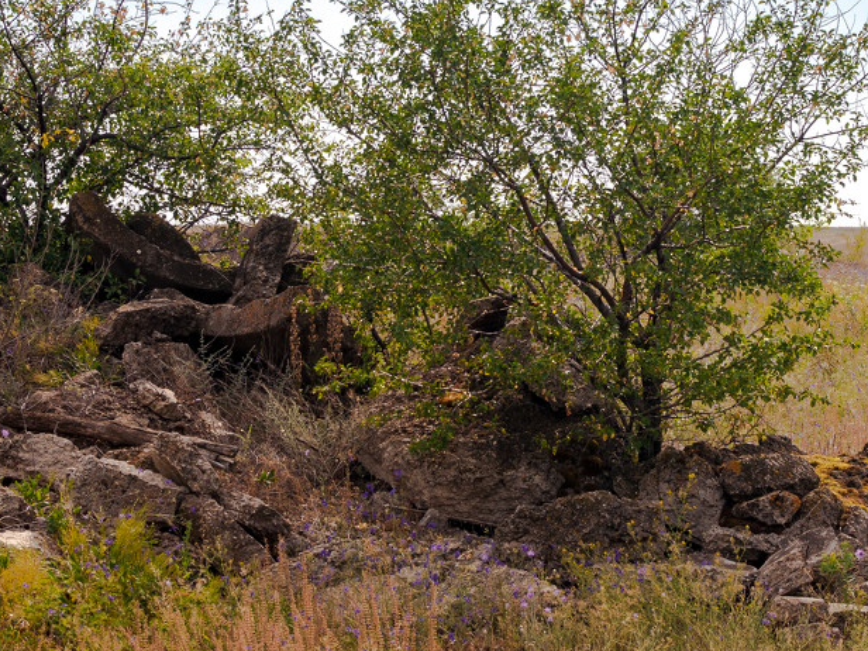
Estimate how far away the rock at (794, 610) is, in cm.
496.5
